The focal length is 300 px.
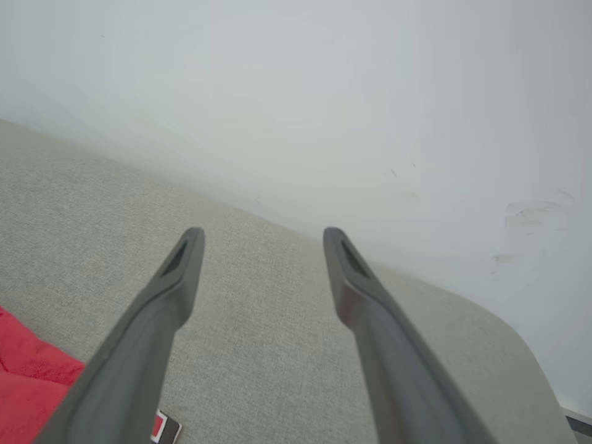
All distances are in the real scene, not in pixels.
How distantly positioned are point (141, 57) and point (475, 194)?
654 millimetres

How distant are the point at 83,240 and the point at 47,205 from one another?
85mm

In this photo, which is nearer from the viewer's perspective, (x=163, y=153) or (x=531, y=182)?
(x=531, y=182)

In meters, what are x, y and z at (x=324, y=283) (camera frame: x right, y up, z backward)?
(0.034, -0.077, -0.384)

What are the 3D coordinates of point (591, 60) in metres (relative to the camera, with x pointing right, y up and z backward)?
(0.406, 0.223, -0.434)

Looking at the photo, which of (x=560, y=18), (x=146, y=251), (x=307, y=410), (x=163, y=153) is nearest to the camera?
(x=307, y=410)

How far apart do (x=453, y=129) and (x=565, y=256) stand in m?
0.315

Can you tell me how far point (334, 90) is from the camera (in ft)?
1.672

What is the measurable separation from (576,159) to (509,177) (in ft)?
0.300

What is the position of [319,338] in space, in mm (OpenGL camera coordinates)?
(22, -118, -311)

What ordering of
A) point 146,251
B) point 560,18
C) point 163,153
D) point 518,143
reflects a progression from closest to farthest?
point 146,251 → point 560,18 → point 518,143 → point 163,153

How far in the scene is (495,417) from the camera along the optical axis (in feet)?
1.037

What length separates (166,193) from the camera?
0.441m

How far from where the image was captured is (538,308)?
0.632m

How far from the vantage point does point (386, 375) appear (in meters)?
0.066

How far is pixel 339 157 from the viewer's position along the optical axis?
0.561m

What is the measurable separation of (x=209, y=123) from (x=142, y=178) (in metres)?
0.184

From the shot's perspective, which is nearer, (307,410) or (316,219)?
(307,410)

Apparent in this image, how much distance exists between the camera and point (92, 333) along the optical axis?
231 millimetres

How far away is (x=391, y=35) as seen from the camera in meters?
0.461

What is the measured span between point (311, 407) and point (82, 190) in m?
0.379

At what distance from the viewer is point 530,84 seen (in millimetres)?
461
